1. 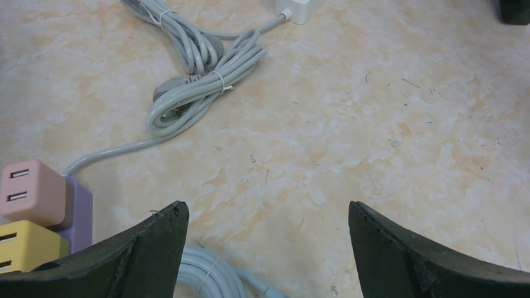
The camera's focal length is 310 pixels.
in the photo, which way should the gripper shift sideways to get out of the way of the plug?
right
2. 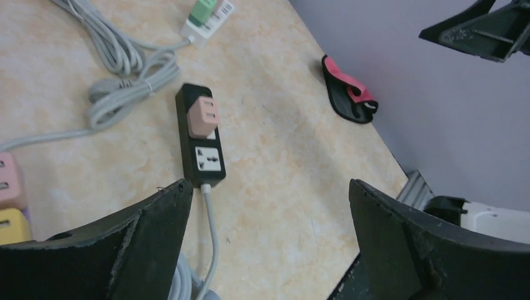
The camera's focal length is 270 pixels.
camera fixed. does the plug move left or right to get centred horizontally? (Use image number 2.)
right
